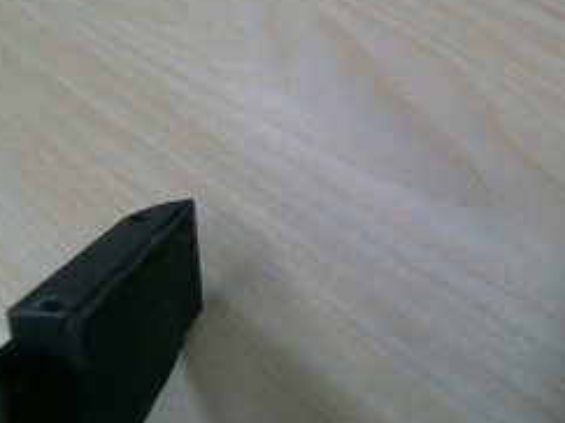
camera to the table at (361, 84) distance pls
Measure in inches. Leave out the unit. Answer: 4.9
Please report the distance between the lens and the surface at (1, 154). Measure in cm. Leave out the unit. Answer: 13.0
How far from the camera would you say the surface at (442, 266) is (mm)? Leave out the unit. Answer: 102
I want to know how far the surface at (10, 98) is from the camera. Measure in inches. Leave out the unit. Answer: 5.4
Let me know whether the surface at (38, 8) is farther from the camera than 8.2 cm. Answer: Yes
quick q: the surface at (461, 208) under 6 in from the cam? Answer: Yes
